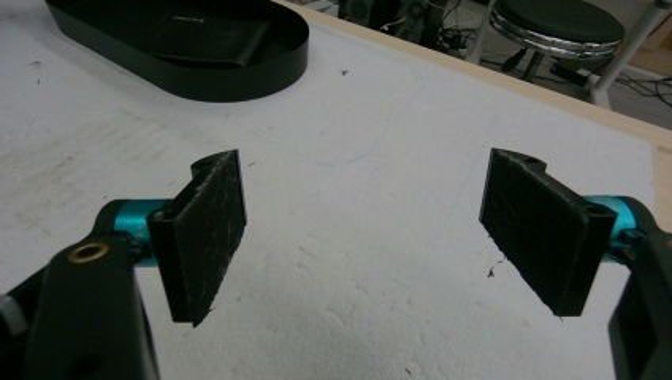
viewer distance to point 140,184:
0.22 meters
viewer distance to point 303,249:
0.20 meters
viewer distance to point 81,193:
0.21 meters
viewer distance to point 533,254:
0.09 meters
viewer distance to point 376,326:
0.17 meters
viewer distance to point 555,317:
0.18 meters
